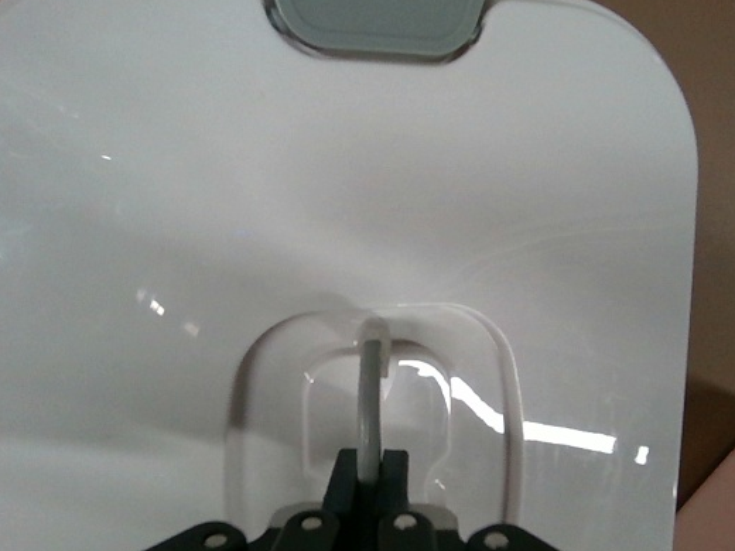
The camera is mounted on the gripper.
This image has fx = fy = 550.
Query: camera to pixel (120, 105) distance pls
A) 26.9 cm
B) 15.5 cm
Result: B) 15.5 cm
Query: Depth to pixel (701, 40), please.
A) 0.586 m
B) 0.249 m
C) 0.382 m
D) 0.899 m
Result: C) 0.382 m
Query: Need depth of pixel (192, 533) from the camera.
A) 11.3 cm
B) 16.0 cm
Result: A) 11.3 cm
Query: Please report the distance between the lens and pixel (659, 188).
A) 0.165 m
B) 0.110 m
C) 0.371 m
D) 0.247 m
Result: A) 0.165 m
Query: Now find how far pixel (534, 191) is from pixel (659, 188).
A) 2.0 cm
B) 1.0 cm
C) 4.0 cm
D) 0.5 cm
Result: C) 4.0 cm
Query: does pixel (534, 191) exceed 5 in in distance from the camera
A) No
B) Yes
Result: B) Yes
